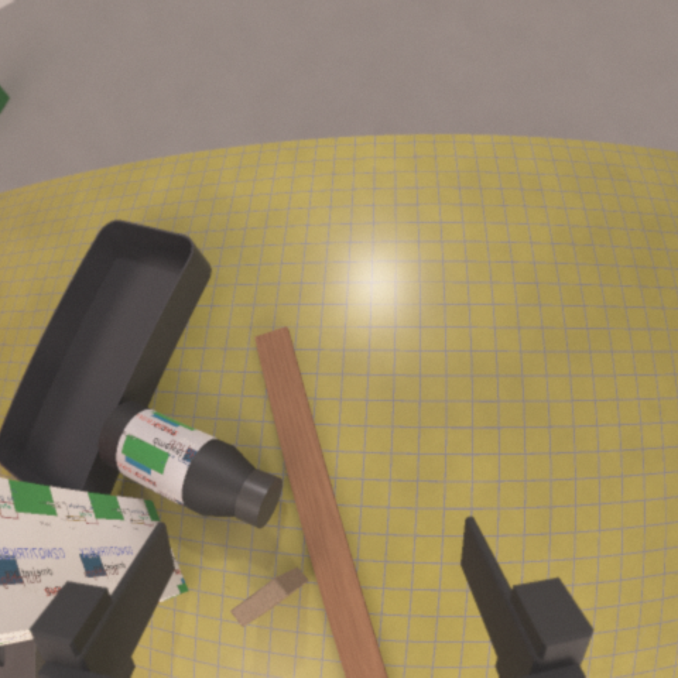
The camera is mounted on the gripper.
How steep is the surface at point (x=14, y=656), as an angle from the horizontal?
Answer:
0°
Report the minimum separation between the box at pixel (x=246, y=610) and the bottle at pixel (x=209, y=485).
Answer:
0.027 m
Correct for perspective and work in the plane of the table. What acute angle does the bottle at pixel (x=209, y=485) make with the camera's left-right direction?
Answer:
20°
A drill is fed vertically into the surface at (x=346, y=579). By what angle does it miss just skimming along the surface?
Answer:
89°
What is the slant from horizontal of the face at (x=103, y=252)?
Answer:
90°
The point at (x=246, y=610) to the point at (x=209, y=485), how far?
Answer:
0.067 m
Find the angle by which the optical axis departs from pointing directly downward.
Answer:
23°
